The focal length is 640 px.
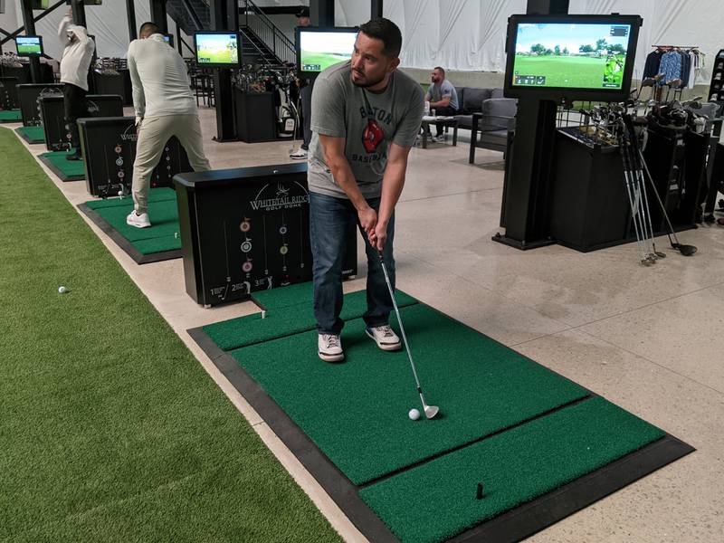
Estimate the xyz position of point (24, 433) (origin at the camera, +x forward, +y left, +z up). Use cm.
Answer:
(242, 128, -61)

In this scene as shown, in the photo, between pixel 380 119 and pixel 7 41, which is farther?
pixel 7 41

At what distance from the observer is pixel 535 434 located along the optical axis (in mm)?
2453

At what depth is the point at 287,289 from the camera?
393 cm

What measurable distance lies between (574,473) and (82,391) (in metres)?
2.01

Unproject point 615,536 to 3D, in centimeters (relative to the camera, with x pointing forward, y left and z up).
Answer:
(197, -79, -82)

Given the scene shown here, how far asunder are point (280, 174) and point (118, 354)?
4.45ft

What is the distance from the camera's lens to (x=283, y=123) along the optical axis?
1112 cm

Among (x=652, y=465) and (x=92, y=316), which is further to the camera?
(x=92, y=316)

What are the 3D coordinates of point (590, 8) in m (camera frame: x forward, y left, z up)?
(13.05, -4.69, 5.39)

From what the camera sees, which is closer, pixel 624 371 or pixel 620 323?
pixel 624 371

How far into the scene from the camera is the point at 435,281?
164 inches

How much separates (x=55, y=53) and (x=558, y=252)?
78.7 feet

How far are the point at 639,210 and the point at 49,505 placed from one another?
4484 millimetres

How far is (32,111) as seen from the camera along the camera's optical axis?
12070 mm

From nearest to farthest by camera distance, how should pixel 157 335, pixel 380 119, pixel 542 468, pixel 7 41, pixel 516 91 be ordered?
pixel 542 468
pixel 380 119
pixel 157 335
pixel 516 91
pixel 7 41

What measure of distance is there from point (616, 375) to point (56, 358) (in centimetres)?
263

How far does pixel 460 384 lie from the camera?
282cm

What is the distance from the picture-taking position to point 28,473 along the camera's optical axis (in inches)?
85.7

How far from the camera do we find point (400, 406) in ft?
8.64

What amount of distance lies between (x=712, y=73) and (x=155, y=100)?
379 inches

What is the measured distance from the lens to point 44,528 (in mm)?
1929

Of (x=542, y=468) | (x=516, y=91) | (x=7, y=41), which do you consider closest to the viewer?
(x=542, y=468)
